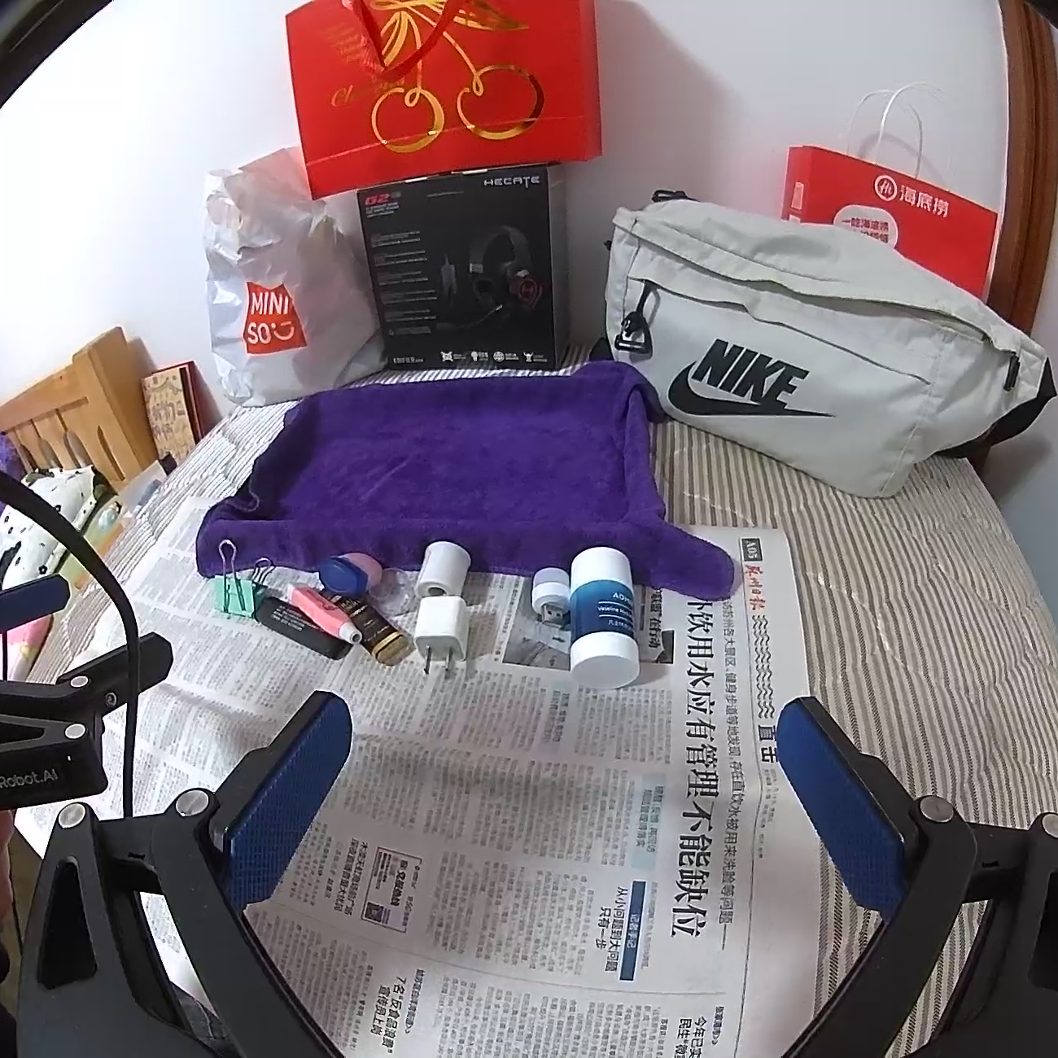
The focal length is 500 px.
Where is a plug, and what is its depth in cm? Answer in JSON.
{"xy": [443, 615], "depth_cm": 27.2}
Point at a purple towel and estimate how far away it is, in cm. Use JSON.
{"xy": [530, 472], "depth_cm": 39.3}
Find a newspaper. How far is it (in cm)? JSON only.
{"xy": [539, 865], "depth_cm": 19.5}
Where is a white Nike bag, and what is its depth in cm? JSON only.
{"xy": [801, 343], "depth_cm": 33.1}
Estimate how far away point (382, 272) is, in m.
0.47
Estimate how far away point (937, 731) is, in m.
0.22
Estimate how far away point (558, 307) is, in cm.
49.9
